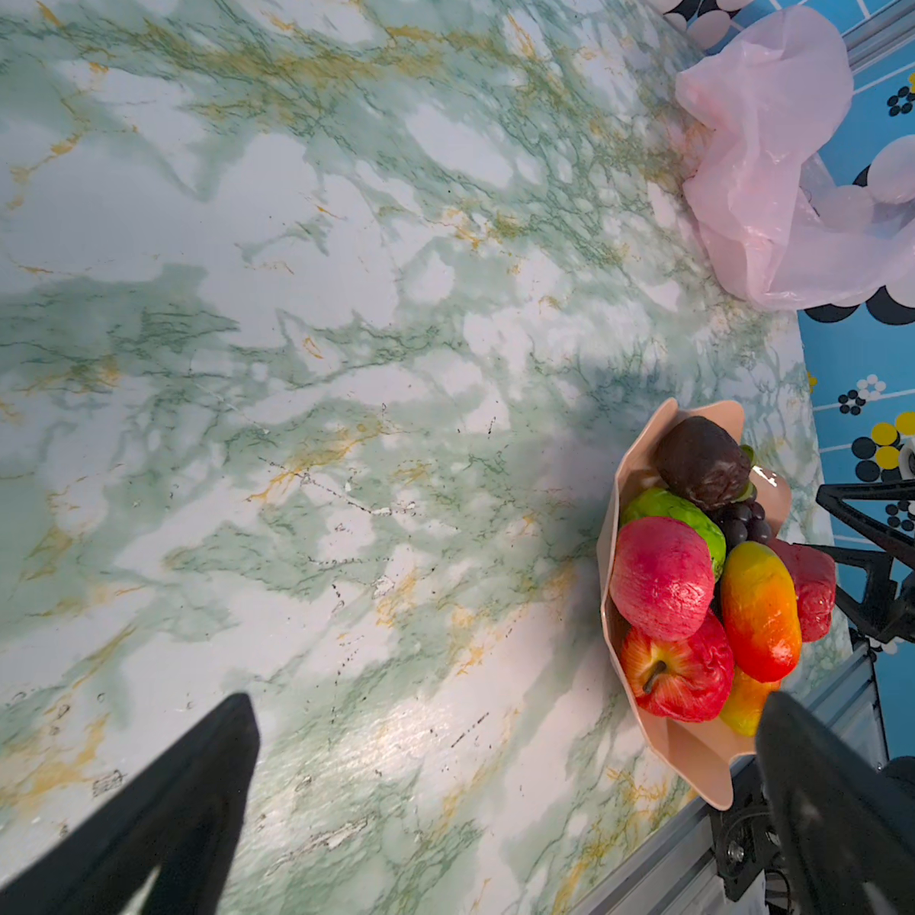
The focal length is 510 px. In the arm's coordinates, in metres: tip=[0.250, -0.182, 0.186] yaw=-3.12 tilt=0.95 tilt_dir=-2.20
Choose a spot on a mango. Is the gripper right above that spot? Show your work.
Mango: at (759, 598)
Where the gripper would land: (241, 626)
Offset right in the image: about 0.247 m
Offset up in the image: about 0.005 m
Image right, in the arm's axes = (cos(yaw), sin(yaw)) = (cos(-3.12), sin(-3.12)) = (-1.000, -0.022)
Image up, in the arm's axes = (-sin(yaw), cos(yaw)) = (0.022, -1.000)
Move = offset right * image right + offset up * image up = 0.247 * (-1.000, -0.022) + 0.005 * (0.022, -1.000) = (-0.247, -0.010) m
Target = tip + move = (0.250, -0.182) + (-0.247, -0.010) = (0.003, -0.192) m
Length of the move = sqrt((-0.247)^2 + (-0.010)^2) = 0.247 m
Lined up (within 0.02 m)? 0.247 >= 0.02, so no
